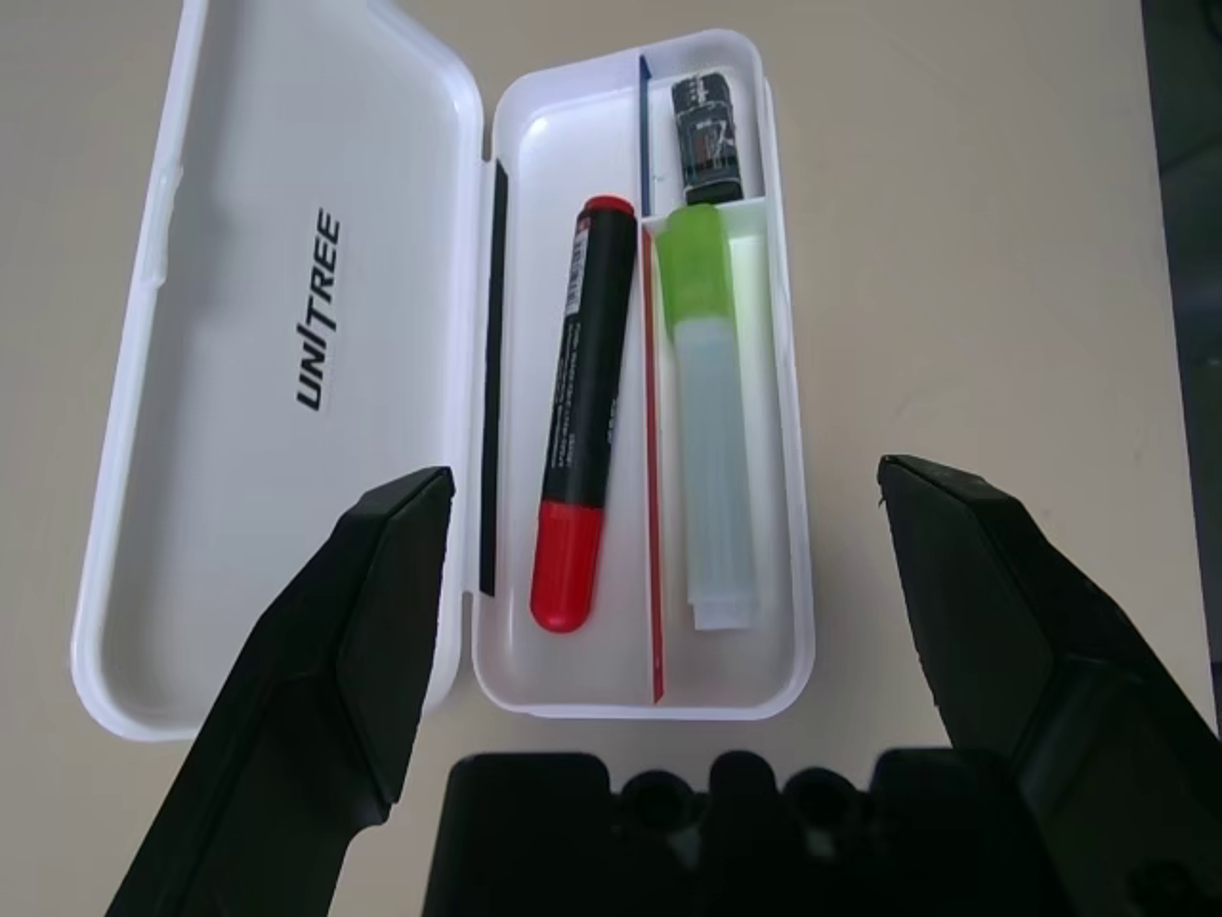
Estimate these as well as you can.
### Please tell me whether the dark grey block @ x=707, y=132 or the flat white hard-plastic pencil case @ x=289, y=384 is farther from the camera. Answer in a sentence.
Seen from the camera, of the dark grey block @ x=707, y=132 and the flat white hard-plastic pencil case @ x=289, y=384 the further one is the dark grey block.

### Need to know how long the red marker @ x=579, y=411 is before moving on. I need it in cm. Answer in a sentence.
In real life, the red marker @ x=579, y=411 is about 12.6 cm long.

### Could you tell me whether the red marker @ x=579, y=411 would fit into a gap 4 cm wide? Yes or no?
yes

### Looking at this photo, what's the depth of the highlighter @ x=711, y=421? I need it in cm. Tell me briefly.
The depth of the highlighter @ x=711, y=421 is 20.2 cm.

